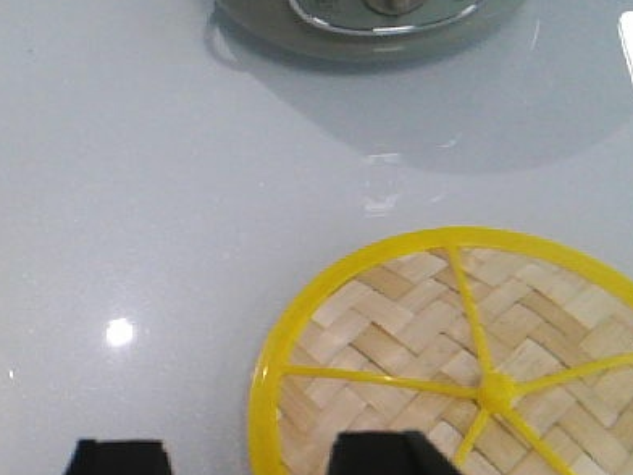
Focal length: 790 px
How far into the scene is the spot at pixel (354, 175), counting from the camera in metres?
That's 0.494 m.
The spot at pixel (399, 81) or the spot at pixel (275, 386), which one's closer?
The spot at pixel (275, 386) is closer to the camera.
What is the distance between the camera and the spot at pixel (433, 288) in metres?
0.412 m, roughly.
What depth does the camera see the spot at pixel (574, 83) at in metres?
The depth is 0.538 m.
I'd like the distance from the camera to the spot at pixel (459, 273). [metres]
About 0.419 m from the camera.
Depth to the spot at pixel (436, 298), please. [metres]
About 0.406 m from the camera.
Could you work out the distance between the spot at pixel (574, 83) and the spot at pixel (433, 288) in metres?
I'd say 0.205 m.
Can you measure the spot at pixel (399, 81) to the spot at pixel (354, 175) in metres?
Roughly 0.085 m in a straight line.
